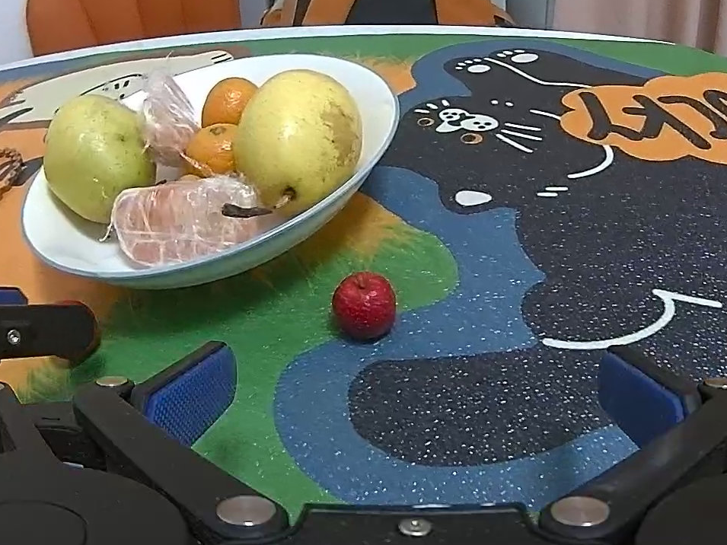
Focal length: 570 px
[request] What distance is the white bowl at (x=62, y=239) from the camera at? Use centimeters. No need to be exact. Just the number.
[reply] 24
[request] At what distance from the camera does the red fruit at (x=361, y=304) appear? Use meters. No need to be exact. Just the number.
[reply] 0.21
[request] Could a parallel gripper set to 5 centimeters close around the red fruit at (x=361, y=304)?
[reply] yes
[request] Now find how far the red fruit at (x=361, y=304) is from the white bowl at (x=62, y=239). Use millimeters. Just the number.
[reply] 162
